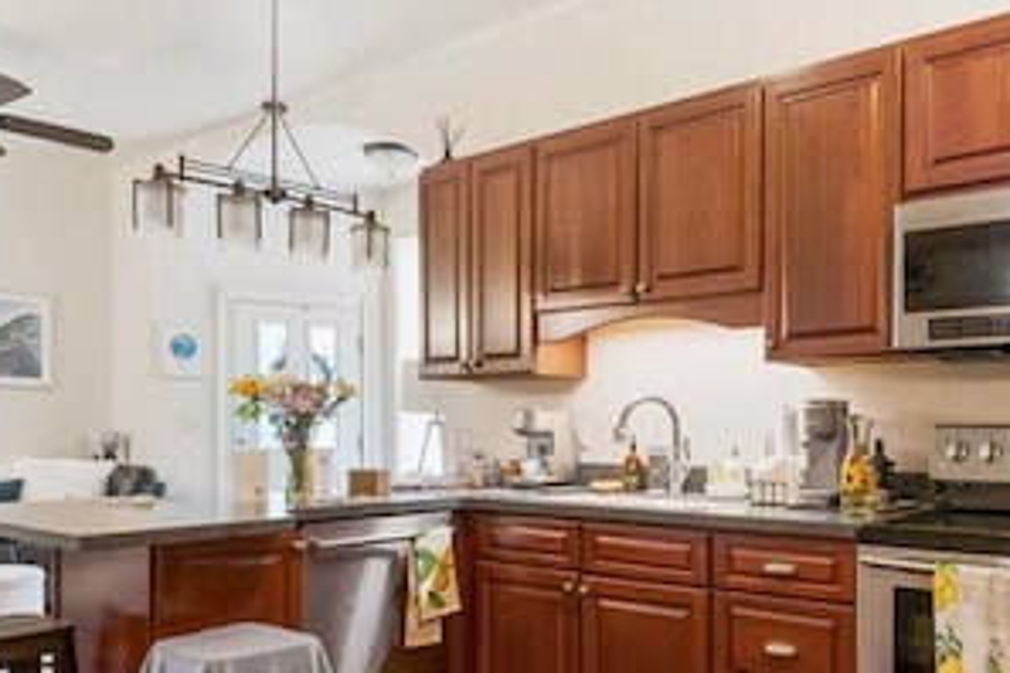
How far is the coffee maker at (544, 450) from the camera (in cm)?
410.5
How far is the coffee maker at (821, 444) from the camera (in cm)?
318.0
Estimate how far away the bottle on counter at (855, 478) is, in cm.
295.0
